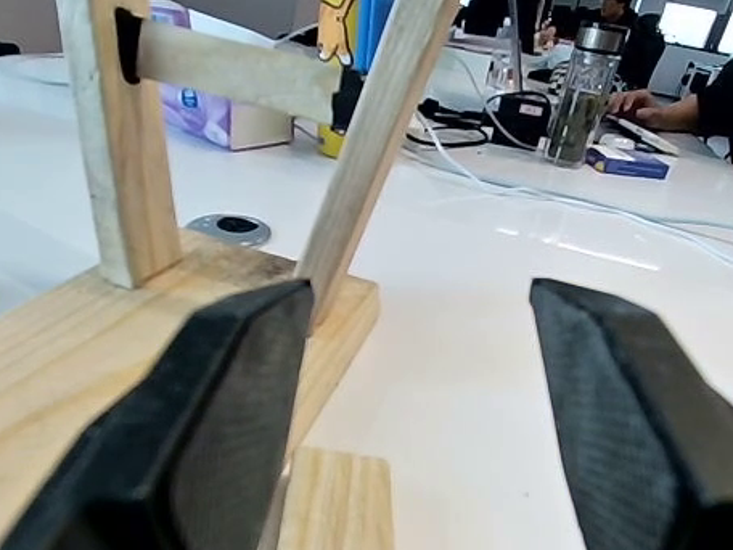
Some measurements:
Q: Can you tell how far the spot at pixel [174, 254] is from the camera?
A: Close to 10.4 in.
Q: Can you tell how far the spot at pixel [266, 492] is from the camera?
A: Close to 3.2 in.
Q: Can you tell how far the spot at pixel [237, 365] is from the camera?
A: Close to 2.7 in.
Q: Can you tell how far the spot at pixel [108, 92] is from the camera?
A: Close to 8.6 in.
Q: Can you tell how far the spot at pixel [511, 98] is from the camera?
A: Close to 28.3 in.
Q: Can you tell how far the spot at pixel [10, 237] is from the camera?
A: Close to 12.4 in.
